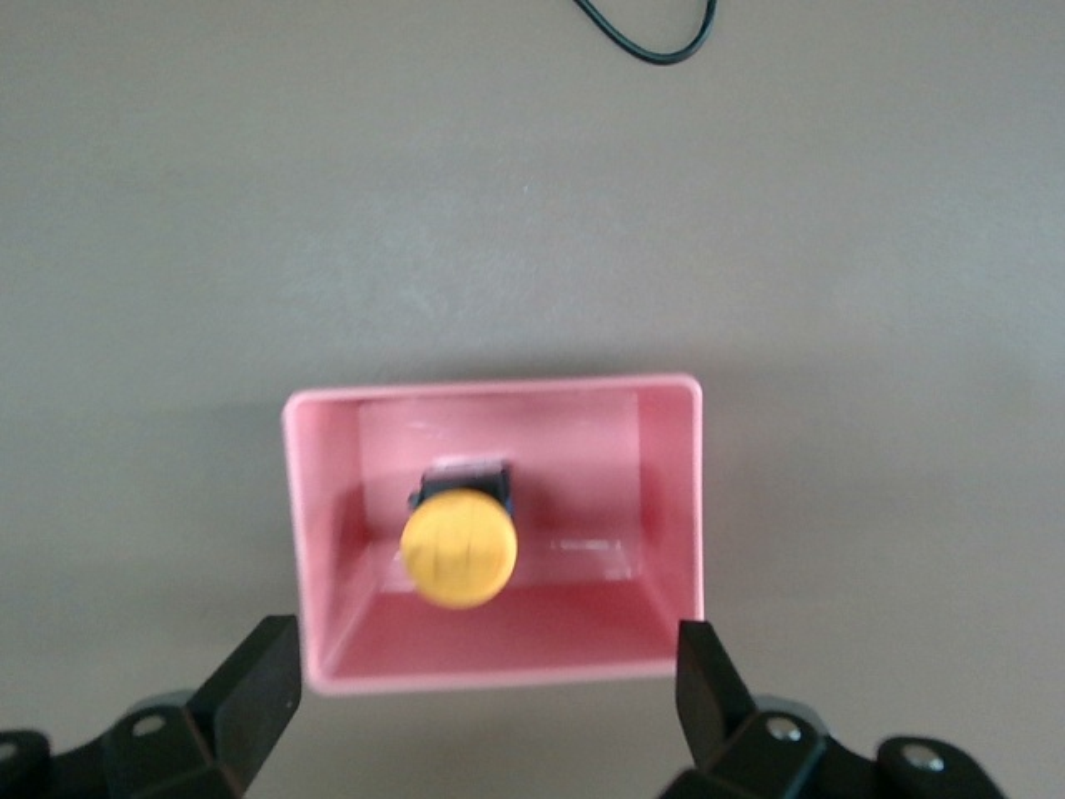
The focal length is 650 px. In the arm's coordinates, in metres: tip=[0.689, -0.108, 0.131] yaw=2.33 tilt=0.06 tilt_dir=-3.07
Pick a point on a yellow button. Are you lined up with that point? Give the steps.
Yellow button: pixel (460, 541)
Spot straight below the gripper: (497, 569)
Error right in the picture ≈ -0.012 m
Error up in the picture ≈ 0.010 m
Picture right, in the arm's axes = (cos(yaw), sin(yaw)) = (cos(2.33), sin(2.33)) = (-0.688, 0.725)
Picture up, in the arm's axes = (-sin(yaw), cos(yaw)) = (-0.725, -0.688)
Move = error right × picture right + error up × picture up = -0.012 × (-0.688, 0.725) + 0.010 × (-0.725, -0.688) = (0.001, -0.016) m
Goal = tip + move = (0.689, -0.108) + (0.001, -0.016) = (0.690, -0.124) m
Distance to move = √(0.001² + (-0.016)²) = 0.016 m
Lined up (within 0.02 m)? 0.016 < 0.02, so yes
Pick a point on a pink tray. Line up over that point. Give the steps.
Pink tray: pixel (601, 450)
Spot straight below the gripper: (497, 569)
Error right in the picture ≈ 0.047 m
Error up in the picture ≈ 0.028 m
Picture right, in the arm's axes = (cos(yaw), sin(yaw)) = (cos(2.33), sin(2.33)) = (-0.688, 0.725)
Picture up, in the arm's axes = (-sin(yaw), cos(yaw)) = (-0.725, -0.688)
Move = error right × picture right + error up × picture up = 0.047 × (-0.688, 0.725) + 0.028 × (-0.725, -0.688) = (-0.053, 0.015) m
Goal = tip + move = (0.689, -0.108) + (-0.053, 0.015) = (0.636, -0.093) m
Distance to move = √((-0.053)² + 0.015²) = 0.055 m
Lined up to begin with (within 0.02 m)? 0.055 ≥ 0.02, so no
